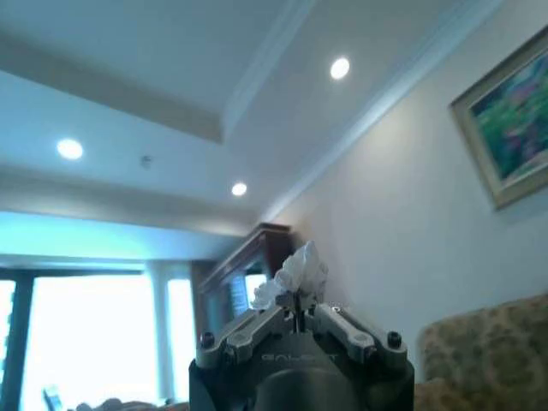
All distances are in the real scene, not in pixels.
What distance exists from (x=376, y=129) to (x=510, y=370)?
1591 millimetres

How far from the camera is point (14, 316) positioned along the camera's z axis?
2870 millimetres

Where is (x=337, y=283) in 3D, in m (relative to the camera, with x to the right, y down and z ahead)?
(0.571, 0.515, 2.632)

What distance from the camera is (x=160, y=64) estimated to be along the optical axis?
194.4 cm

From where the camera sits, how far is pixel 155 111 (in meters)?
2.148

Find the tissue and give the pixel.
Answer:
(296, 275)

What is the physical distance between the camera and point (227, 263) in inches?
134.22

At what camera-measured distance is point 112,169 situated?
2460 millimetres

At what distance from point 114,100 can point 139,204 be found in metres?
1.078

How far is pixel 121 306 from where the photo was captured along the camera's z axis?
11.631ft

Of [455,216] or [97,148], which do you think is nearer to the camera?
[455,216]

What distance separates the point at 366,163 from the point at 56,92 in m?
2.348

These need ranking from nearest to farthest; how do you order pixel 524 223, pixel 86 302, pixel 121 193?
pixel 524 223
pixel 121 193
pixel 86 302

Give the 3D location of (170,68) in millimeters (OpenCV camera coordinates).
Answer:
(-763, -768, 1986)

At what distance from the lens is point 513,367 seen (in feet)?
4.520

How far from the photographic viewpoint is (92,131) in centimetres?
208.6

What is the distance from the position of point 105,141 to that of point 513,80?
287.9 cm

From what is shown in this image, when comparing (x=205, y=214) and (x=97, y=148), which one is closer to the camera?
(x=97, y=148)
